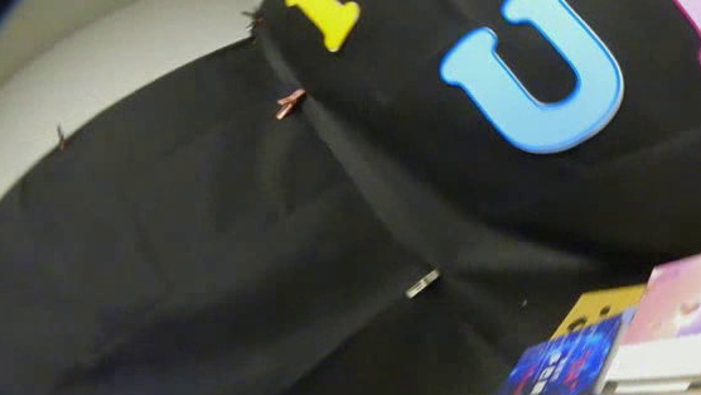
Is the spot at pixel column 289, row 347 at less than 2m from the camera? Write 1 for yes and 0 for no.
1
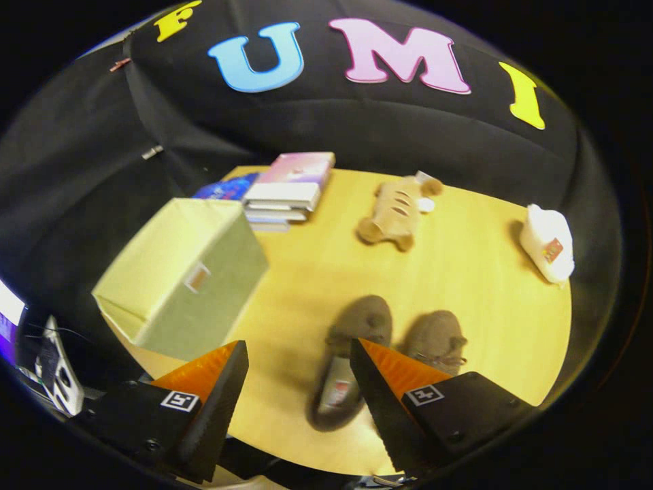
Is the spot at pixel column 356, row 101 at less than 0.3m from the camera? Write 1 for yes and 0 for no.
0
